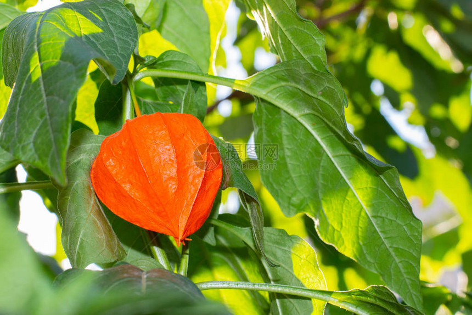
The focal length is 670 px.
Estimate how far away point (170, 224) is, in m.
0.24
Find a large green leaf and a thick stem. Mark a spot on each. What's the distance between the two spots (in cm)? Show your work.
Large green leaf: at (334, 176), depth: about 30.2 cm
Thick stem: at (194, 77), depth: about 27.7 cm
Gap in the image plane: about 7.4 cm
Depth gap = 30.2 - 27.7 = 2.5 cm
Distance = sqrt(gap in the image plane^2 + depth gap^2) = sqrt(7.4^2 + 2.5^2) = 7.8 cm
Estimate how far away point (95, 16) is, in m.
0.24
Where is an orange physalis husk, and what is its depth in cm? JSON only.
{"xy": [159, 173], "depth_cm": 24.0}
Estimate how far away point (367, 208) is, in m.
0.30
